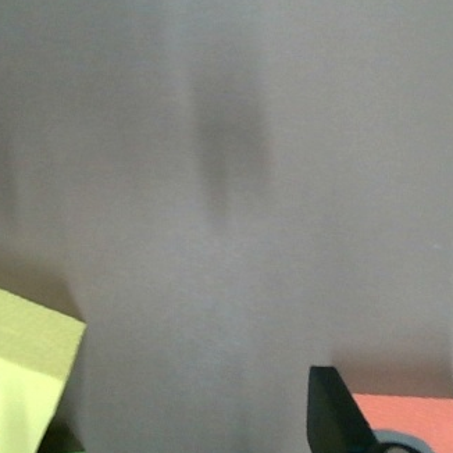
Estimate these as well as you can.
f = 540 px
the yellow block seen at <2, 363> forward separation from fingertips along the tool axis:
2.3 cm
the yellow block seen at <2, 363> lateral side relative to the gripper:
left
